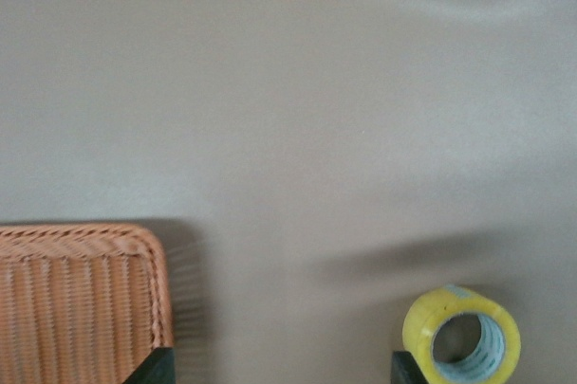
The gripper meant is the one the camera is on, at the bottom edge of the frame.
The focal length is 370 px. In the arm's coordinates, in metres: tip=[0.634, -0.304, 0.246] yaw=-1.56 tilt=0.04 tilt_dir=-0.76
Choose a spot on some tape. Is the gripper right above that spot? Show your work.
Tape: at (473, 376)
Going straight down, the gripper lands at: (291, 274)
Gap right in the picture ≈ 0.194 m
Gap up in the picture ≈ -0.112 m
Picture right, in the arm's axes = (cos(yaw), sin(yaw)) = (cos(-1.56), sin(-1.56)) = (0.011, -1.000)
Picture up, in the arm's axes = (-sin(yaw), cos(yaw)) = (1.000, 0.011)
Move = gap right * picture right + gap up * picture up = 0.194 * (0.011, -1.000) + (-0.112) * (1.000, 0.011) = (-0.110, -0.195) m
New position = tip + move = (0.634, -0.304) + (-0.110, -0.195) = (0.524, -0.499) m
Length of the move = sqrt((-0.110)^2 + (-0.195)^2) = 0.224 m
Lined up (within 0.02 m)? 0.224 >= 0.02, so no
